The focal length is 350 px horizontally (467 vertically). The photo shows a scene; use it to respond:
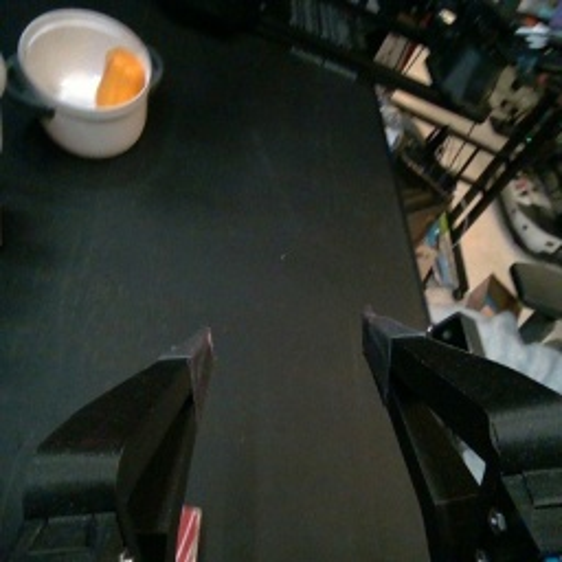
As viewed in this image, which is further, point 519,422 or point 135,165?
point 135,165

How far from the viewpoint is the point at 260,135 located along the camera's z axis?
0.466 meters

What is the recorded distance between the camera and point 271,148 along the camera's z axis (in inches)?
18.18

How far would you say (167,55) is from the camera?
46.9cm

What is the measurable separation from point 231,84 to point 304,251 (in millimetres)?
225

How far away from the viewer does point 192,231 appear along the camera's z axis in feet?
1.201

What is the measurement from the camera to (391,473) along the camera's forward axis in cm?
33.4

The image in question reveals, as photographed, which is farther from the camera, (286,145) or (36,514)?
(286,145)

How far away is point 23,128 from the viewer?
347mm

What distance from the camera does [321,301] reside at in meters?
0.386

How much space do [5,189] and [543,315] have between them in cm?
99.5

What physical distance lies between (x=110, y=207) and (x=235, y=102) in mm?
215

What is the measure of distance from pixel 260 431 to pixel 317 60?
49.9cm

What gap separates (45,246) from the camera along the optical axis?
307mm

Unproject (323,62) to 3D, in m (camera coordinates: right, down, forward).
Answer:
(0.074, -0.296, 0.610)

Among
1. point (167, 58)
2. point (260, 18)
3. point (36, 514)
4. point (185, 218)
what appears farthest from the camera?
point (260, 18)

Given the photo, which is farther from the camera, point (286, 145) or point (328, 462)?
point (286, 145)

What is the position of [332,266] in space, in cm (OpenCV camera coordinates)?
(6.0, -1.5, 41.2)

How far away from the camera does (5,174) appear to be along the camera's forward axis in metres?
0.322

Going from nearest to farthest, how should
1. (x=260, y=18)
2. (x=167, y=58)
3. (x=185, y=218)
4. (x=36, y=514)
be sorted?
(x=36, y=514)
(x=185, y=218)
(x=167, y=58)
(x=260, y=18)

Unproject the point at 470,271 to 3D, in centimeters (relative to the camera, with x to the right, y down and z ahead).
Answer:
(115.5, -5.7, 209.3)

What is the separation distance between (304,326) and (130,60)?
28.5 cm

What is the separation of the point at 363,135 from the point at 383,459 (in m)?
0.376
